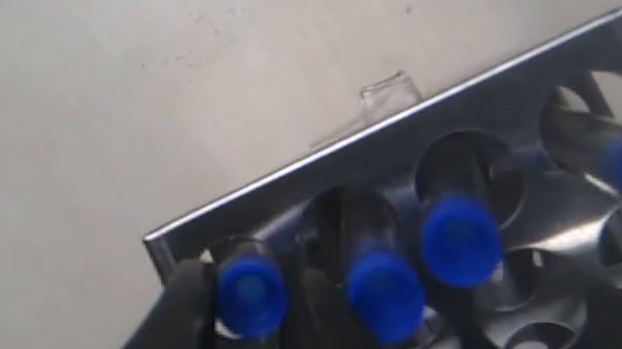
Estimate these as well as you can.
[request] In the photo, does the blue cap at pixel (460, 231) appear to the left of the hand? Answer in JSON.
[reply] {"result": false}
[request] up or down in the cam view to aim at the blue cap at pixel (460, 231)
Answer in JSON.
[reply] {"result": "up"}
